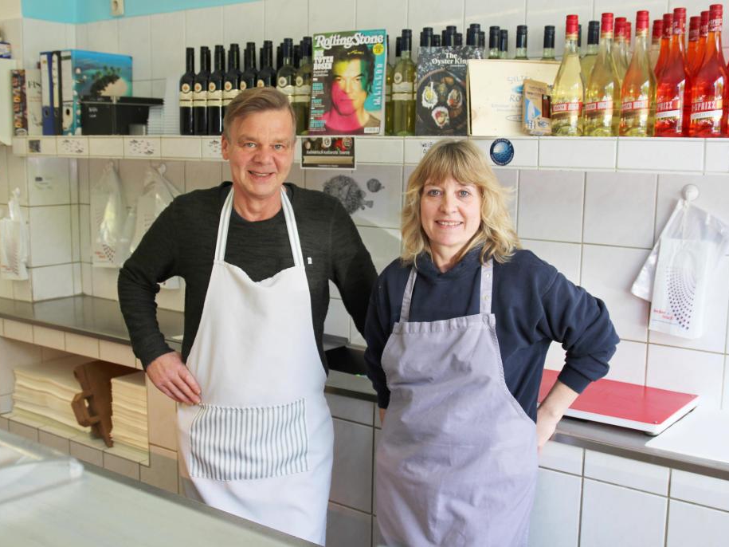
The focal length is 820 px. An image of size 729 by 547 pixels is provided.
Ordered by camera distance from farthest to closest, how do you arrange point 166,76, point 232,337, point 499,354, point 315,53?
point 166,76 > point 315,53 > point 232,337 > point 499,354

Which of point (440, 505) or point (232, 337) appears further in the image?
point (232, 337)

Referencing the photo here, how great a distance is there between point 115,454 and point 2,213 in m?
1.21

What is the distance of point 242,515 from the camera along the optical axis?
1925 millimetres

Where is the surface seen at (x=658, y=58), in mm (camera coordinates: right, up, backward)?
(708, 517, -1956)

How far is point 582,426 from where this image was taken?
1.91 metres

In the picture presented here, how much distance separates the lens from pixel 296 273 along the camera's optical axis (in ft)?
6.16

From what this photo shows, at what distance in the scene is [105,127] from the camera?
2937mm

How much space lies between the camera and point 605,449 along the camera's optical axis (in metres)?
1.81

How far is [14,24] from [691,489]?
117 inches

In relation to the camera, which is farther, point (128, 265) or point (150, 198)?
point (150, 198)

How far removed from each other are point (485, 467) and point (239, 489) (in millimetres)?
631

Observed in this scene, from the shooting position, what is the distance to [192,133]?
2704 mm

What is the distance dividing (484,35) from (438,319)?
92 centimetres

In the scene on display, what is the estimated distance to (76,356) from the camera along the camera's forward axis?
140 inches

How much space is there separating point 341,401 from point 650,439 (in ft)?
2.72

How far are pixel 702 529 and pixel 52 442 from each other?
2.40 metres

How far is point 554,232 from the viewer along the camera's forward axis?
230 cm

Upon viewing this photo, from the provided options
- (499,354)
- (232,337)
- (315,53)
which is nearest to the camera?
(499,354)

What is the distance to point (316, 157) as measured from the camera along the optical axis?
7.54 feet

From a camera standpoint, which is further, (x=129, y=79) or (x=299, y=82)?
(x=129, y=79)

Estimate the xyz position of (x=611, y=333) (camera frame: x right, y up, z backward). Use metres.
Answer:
(0.50, -0.12, -1.64)

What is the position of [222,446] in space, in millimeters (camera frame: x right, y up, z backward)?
(-329, -400, -1902)
